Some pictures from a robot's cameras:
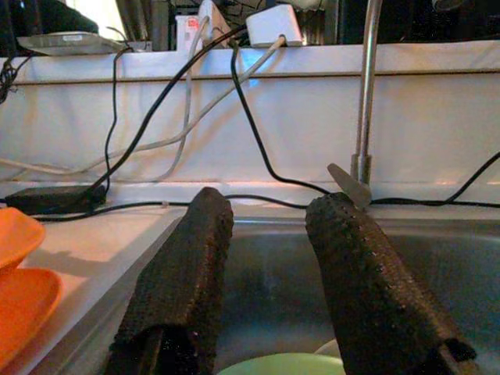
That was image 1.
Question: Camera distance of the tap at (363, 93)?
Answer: 40.9cm

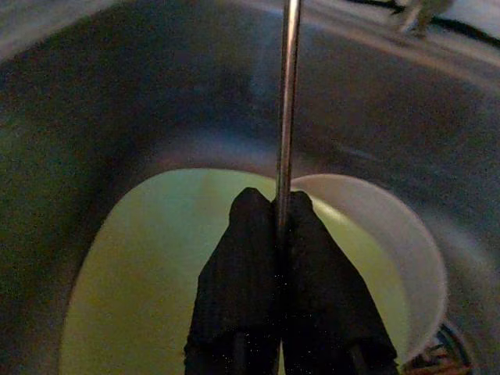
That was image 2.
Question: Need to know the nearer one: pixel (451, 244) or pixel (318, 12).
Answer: pixel (318, 12)

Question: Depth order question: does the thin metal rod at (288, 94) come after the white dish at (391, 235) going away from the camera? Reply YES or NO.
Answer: NO

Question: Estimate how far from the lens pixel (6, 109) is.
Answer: 15.6cm

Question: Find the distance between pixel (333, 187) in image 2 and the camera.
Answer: 29.6cm

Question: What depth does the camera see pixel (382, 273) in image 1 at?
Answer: 6.4cm

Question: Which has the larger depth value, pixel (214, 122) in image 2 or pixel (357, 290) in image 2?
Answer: pixel (214, 122) in image 2

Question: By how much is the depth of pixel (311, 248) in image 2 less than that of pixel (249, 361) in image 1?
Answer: 28.2cm

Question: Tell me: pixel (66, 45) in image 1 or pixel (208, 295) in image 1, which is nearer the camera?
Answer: pixel (208, 295) in image 1

